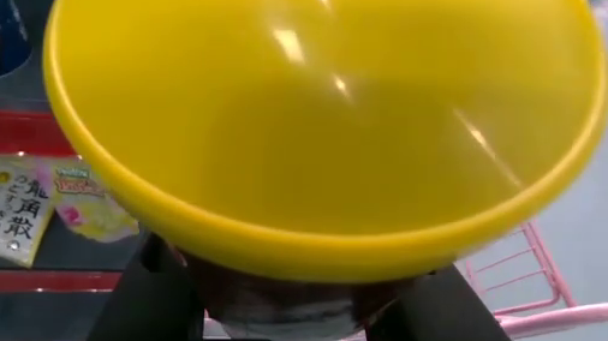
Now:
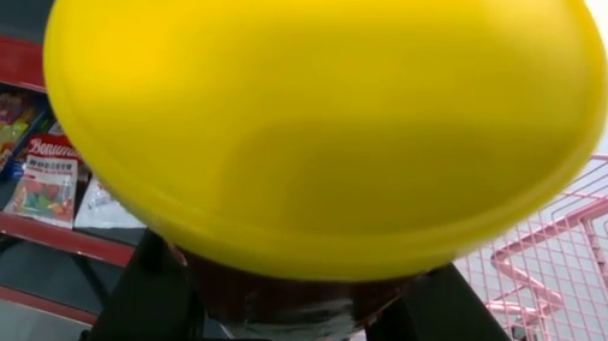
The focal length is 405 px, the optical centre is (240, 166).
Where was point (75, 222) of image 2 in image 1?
out of view
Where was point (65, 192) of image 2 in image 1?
out of view
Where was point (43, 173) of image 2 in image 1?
out of view
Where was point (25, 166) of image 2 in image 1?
out of view
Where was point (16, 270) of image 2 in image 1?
out of view
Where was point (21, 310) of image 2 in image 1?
out of view
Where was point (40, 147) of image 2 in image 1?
out of view
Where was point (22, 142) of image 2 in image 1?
out of view
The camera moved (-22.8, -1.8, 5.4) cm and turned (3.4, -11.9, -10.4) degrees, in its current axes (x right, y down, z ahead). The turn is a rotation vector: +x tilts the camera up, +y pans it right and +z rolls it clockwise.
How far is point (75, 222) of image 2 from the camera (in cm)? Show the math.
In image 1: out of view, so can't triangulate
Depth ≈ 68.7 cm
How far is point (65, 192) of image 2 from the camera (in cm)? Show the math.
In image 1: out of view, so can't triangulate
Depth ≈ 69.8 cm
